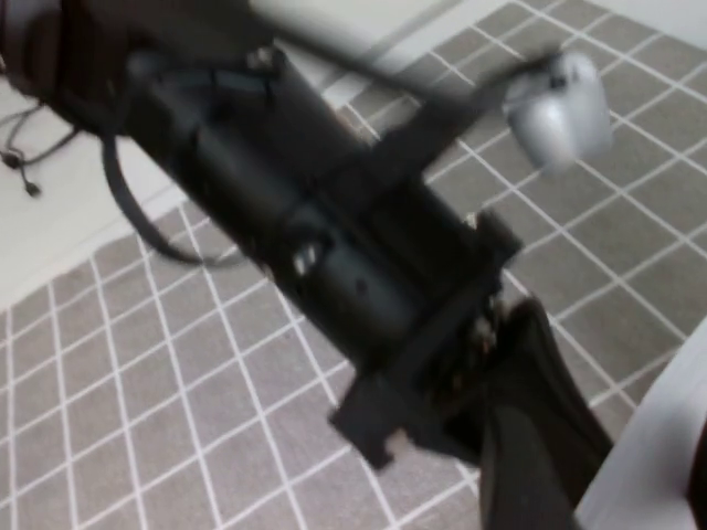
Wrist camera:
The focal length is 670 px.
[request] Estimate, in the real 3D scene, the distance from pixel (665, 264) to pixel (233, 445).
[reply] approx. 25 cm
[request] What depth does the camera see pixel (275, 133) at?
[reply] approx. 21 cm
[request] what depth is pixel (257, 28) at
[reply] approx. 22 cm
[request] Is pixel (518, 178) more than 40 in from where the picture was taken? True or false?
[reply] false
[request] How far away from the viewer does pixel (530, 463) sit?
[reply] approx. 9 cm
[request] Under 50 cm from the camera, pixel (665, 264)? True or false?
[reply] true
